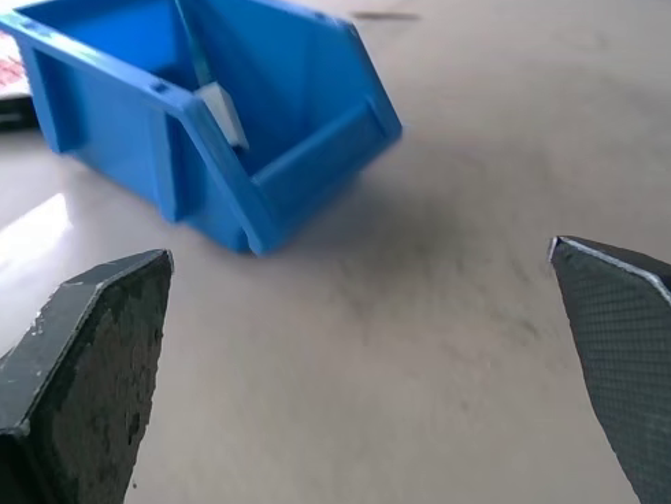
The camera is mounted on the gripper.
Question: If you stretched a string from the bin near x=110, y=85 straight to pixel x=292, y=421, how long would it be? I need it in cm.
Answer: Estimated: 15 cm.

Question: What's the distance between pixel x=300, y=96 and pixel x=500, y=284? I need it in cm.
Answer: My estimate is 14 cm.

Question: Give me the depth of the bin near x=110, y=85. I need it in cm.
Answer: I'd say 22 cm.

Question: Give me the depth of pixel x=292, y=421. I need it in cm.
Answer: Looks like 19 cm.

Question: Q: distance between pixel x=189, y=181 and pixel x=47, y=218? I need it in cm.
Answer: My estimate is 8 cm.

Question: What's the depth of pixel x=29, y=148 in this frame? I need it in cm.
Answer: Maybe 30 cm.

